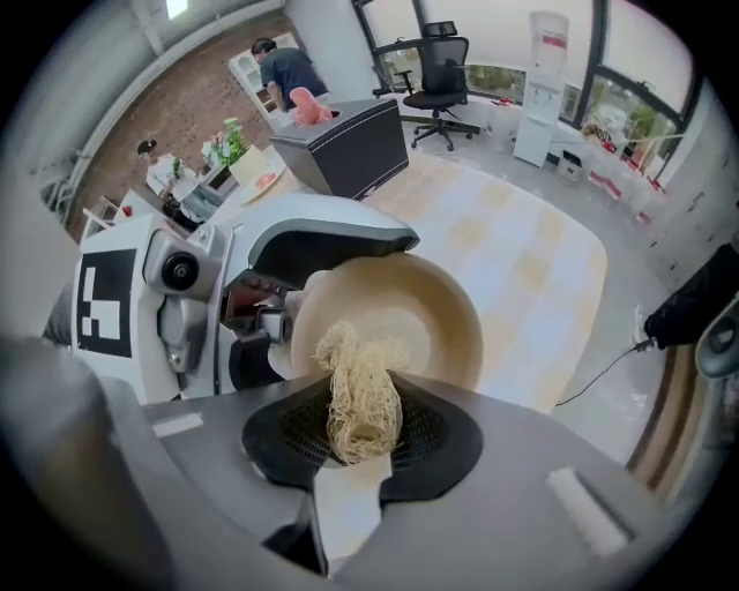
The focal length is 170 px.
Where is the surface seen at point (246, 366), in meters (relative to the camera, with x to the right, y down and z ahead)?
(-0.075, 0.049, 0.090)

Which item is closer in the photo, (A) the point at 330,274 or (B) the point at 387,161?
(A) the point at 330,274

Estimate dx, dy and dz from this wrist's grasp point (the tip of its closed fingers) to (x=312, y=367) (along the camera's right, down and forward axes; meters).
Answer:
(-0.034, 0.006, 0.013)

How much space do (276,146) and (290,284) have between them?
26.8cm

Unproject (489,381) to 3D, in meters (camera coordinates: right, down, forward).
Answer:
(0.094, 0.073, 0.110)

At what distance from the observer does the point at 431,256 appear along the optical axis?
161mm

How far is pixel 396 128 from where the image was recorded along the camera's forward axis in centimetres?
17.1

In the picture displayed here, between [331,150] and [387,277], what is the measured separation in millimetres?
150

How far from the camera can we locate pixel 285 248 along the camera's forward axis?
10.5 cm

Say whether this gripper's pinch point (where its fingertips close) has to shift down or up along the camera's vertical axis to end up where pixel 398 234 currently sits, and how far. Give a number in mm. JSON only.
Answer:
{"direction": "up", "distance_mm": 83}

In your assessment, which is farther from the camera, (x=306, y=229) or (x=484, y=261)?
(x=484, y=261)

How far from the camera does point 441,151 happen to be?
1.419m

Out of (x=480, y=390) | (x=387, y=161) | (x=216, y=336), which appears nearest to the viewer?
(x=216, y=336)

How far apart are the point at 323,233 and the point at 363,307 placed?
0.210 feet

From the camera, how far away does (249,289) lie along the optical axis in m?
0.115

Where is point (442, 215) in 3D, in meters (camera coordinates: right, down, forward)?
(0.083, -0.081, 0.176)

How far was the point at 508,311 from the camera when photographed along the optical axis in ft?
0.404

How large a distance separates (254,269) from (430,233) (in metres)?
0.161

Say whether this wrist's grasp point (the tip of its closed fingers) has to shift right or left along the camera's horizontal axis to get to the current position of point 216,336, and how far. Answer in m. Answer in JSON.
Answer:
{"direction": "left", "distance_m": 0.077}

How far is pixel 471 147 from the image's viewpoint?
1324mm

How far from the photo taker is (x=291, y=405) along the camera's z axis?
0.066 metres

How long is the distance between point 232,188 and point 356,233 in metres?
3.825

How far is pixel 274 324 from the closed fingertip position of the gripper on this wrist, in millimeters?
84

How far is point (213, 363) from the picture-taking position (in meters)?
0.074

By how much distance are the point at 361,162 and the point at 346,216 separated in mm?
144

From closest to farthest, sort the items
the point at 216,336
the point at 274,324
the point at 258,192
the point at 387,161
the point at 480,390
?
the point at 216,336 → the point at 480,390 → the point at 274,324 → the point at 387,161 → the point at 258,192
